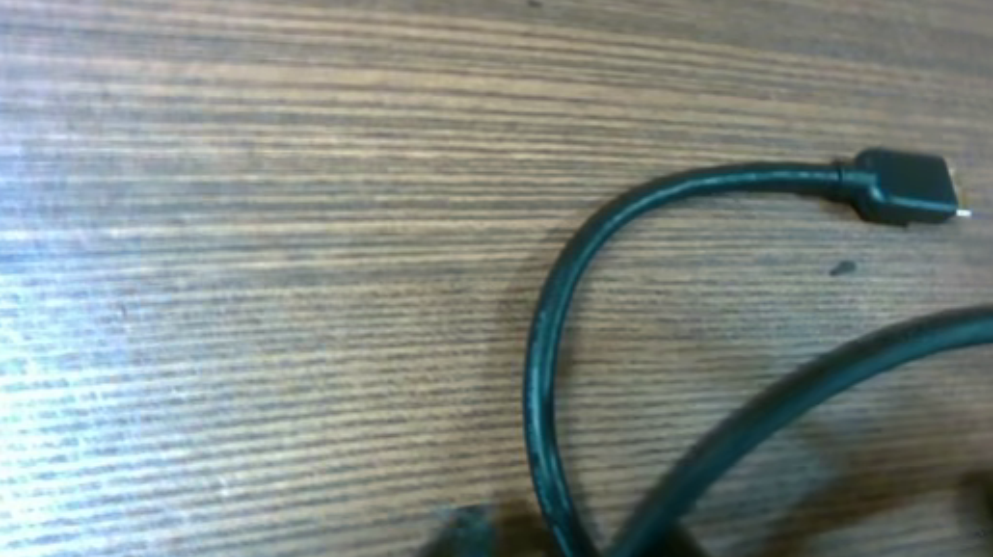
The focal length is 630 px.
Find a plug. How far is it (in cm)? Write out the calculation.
Position in the image: (901, 182)
Endpoints: (906, 153), (906, 224)
Size in the image = 224 − 153 = 71 px
Real size ≈ 1.6 cm
Distance = focal length × real size / size in the image = 630 × 1.6 / 71 = 14.2 cm
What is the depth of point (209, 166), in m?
0.10
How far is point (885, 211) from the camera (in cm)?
13.9
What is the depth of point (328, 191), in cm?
10.9
